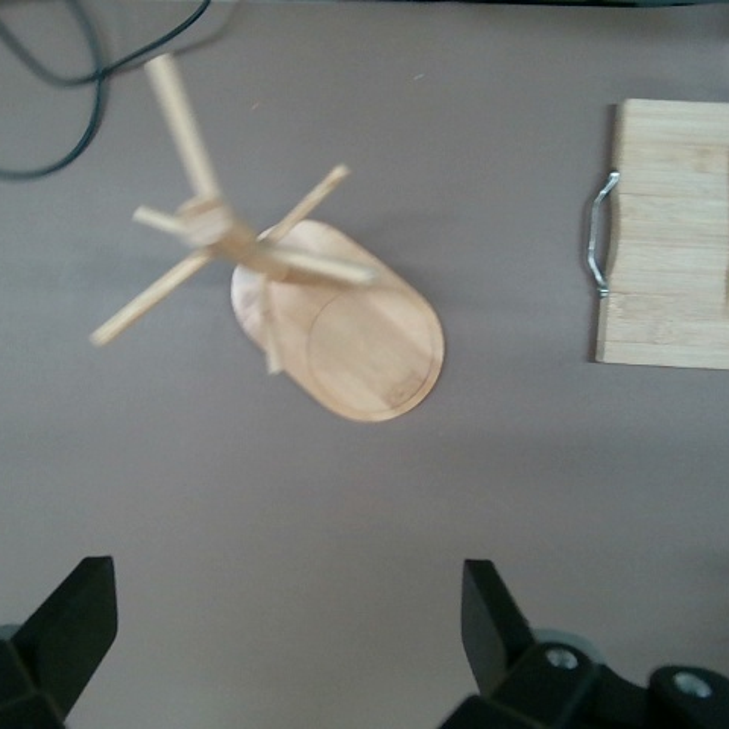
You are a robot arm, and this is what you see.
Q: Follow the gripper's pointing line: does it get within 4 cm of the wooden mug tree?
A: No
